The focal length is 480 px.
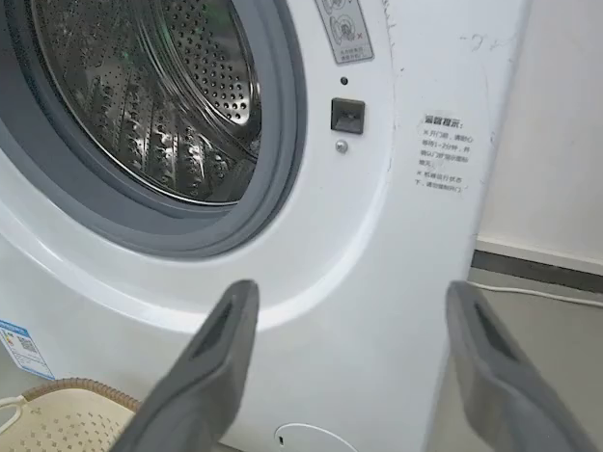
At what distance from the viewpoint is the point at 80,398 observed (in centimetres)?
55.4

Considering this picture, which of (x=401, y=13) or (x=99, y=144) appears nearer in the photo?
(x=401, y=13)

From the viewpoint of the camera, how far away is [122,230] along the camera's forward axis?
0.482 m

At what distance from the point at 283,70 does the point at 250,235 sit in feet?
0.482

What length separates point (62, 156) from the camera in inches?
20.13

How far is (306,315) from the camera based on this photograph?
0.404m

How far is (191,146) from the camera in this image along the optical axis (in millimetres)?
513

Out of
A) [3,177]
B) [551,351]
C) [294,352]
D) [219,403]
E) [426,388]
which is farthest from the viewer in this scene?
[551,351]

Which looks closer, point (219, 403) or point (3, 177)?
point (219, 403)

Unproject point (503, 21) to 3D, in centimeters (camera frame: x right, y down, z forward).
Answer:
(10.1, -10.3, 23.9)

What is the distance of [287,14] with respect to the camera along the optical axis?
308 mm

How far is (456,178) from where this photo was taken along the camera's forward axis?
0.288 meters

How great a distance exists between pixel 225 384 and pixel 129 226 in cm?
43.2

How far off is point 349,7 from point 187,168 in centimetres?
28.9

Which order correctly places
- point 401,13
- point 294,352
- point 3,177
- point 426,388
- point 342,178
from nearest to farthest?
1. point 401,13
2. point 342,178
3. point 426,388
4. point 294,352
5. point 3,177

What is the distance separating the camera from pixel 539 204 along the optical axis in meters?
0.823

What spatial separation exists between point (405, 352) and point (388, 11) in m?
0.254

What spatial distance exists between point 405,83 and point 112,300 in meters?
0.405

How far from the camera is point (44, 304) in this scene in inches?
22.92

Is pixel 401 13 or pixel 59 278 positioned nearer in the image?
pixel 401 13

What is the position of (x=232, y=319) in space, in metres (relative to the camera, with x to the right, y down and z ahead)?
(-0.014, 0.019, 0.094)

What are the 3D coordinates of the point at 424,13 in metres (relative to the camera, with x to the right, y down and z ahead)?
(0.065, -0.112, 0.252)

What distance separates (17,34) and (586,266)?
35.82 inches
